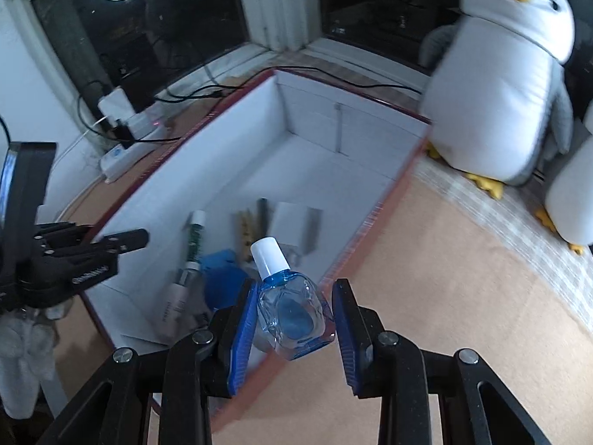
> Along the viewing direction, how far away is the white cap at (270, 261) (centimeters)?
12.2 centimeters
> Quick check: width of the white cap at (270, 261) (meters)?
0.013 meters
